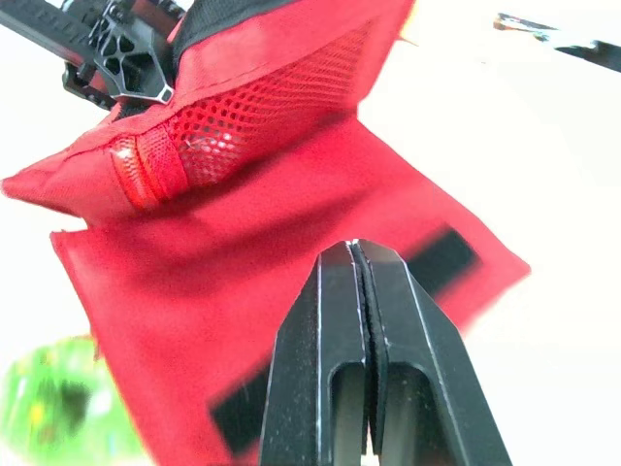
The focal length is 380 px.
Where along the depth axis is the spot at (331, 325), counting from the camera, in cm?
about 6.2 centimetres
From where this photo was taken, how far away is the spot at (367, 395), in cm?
about 6.1 centimetres
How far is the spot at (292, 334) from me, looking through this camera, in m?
about 0.065 metres
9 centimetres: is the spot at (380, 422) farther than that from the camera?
no
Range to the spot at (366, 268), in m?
about 0.075 metres
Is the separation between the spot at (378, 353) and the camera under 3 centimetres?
no
